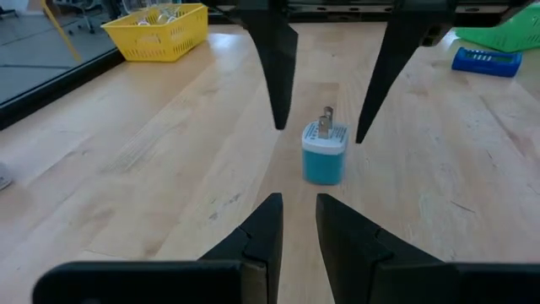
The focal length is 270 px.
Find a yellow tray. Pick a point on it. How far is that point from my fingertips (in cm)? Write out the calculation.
Where the fingertips would meet: pixel (297, 203), depth ≈ 11.0 cm
Yellow tray: pixel (154, 42), depth ≈ 40.2 cm
Forward = object depth - fingertip depth = 40.2 - 11.0 = 29.2 cm
Right of the fingertips ≈ -18.4 cm
Down from the fingertips ≈ -18.6 cm
Total distance = √(forward² + right² + down²) = √(29.2² + (-18.4)² + (-18.6)²) = 39.2 cm
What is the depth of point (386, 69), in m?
0.150
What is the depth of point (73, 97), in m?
0.347
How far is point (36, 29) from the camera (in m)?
4.543
